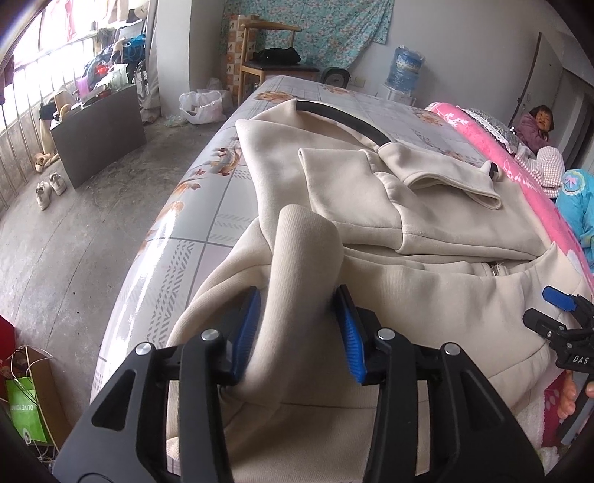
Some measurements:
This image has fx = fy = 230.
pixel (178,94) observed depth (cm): 124.5
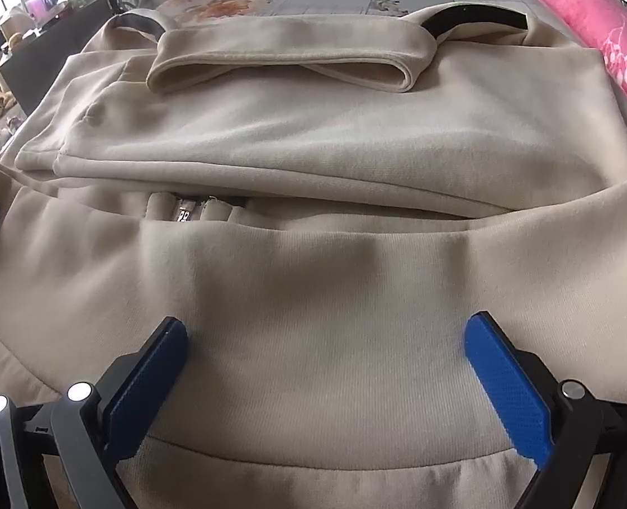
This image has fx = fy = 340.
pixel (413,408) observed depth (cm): 10.4
